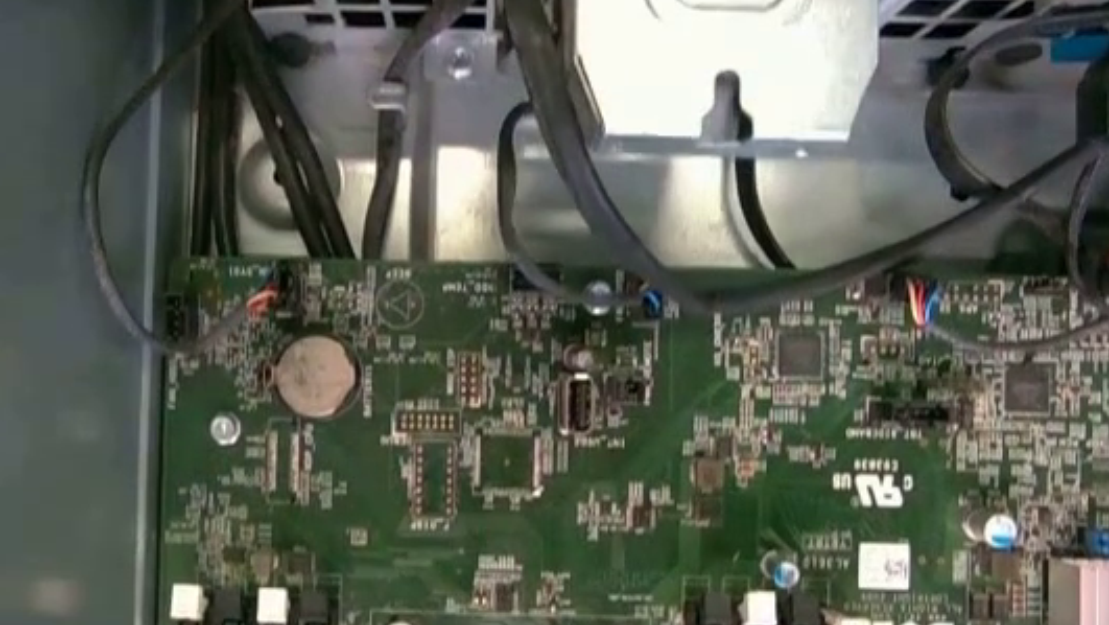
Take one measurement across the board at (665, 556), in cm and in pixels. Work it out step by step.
Real size ~ 22.8 cm
Endpoints: (159, 540), (1044, 569)
Apparent size = sqrt((1044 - 159)**2 + (569 - 540)**2) = 885 px
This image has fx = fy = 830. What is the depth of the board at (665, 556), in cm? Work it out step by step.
Distance from the camera = focal length * real size / apparent size = 830 * 22.8 / 885 = 21.4 cm
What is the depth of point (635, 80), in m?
0.132
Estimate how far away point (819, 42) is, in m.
0.131
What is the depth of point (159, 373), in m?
0.214
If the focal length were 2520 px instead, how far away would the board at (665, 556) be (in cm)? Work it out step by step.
Distance from the camera = focal length * real size / apparent size = 2520 * 22.8 / 885 = 64.9 cm
